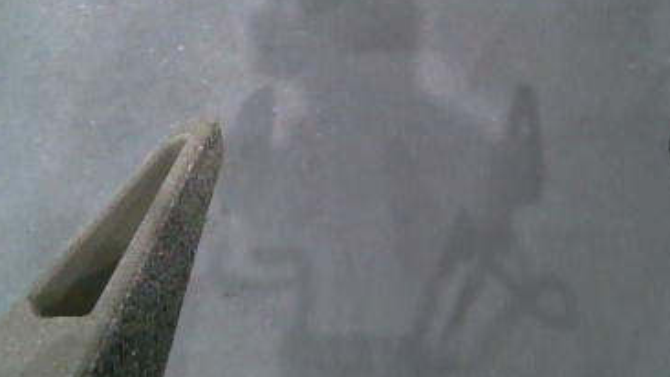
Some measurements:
Q1. please estimate depth for point (x=460, y=284)
(in millimetres) Roughly is fine. Reply in plain English.
A1. The image puts point (x=460, y=284) at a depth of 250 millimetres.

Q2. Point (x=462, y=136): more than 400 millimetres from the lens or not?
A2. No.

Q3. Next, the distance between point (x=264, y=160) and point (x=497, y=77). (in millimetres) Roughly is fine. Reply in plain English.
A3. Going straight from point (x=264, y=160) to point (x=497, y=77) covers 96 millimetres.

Q4. When you look at this photo, can you tell me which of the two, point (x=105, y=348) or point (x=266, y=141), is positioned farther away from the camera that took it? Reply in plain English.
A4. Between point (x=105, y=348) and point (x=266, y=141), the one lying at greater depth is point (x=266, y=141).

Q5. How far is point (x=264, y=160) from me, looking through this camera, in millimetres? Roughly is fine. Reply in plain English.
A5. Point (x=264, y=160) appears at a camera distance of 236 millimetres.

Q6. How far away does point (x=497, y=77) sit from the point where this was shot, in millimetres? Roughly is fine. Reply in plain English.
A6. The image puts point (x=497, y=77) at a depth of 223 millimetres.

